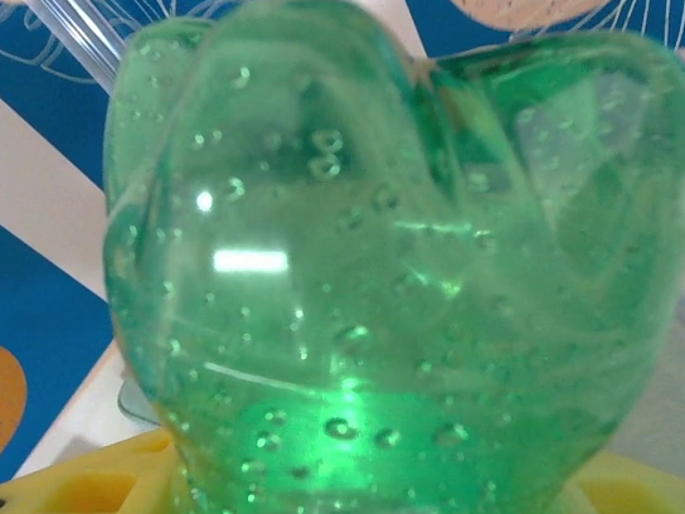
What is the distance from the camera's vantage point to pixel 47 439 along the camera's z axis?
0.592 meters

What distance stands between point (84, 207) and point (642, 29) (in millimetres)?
601

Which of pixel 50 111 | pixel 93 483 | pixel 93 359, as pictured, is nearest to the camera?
pixel 93 483

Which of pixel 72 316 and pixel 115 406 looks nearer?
pixel 72 316

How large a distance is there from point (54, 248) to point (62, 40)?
240 millimetres

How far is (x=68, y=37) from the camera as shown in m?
0.576

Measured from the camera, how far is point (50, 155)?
0.579 metres

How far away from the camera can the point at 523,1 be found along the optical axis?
1.213 feet

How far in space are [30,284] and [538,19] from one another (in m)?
0.582

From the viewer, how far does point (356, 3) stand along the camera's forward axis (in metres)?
0.421

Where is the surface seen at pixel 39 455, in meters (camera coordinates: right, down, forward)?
(-0.363, 0.238, 0.587)

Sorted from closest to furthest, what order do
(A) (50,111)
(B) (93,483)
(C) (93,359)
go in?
(B) (93,483)
(A) (50,111)
(C) (93,359)

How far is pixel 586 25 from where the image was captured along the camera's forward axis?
363 mm

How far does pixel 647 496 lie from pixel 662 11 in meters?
0.377

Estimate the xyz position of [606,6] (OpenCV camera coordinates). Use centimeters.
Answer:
(18.6, -17.6, 34.7)

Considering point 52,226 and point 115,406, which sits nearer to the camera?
point 52,226

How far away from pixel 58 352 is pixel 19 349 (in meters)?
0.044

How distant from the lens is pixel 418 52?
442 mm

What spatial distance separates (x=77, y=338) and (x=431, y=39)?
0.533m

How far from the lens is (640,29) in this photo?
34.9 cm

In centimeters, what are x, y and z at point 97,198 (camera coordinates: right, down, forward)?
(-30.7, -7.3, 62.6)

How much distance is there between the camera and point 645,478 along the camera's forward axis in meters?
0.069
